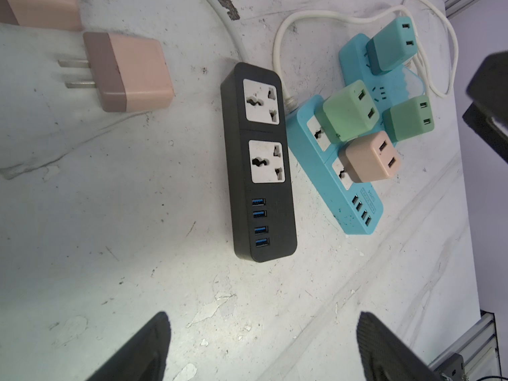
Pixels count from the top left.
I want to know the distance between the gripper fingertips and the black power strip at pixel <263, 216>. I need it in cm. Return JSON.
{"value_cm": 10.2}
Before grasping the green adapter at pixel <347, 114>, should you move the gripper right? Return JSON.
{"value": true}
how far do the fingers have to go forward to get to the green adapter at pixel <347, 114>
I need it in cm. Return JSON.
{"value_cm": 15.6}
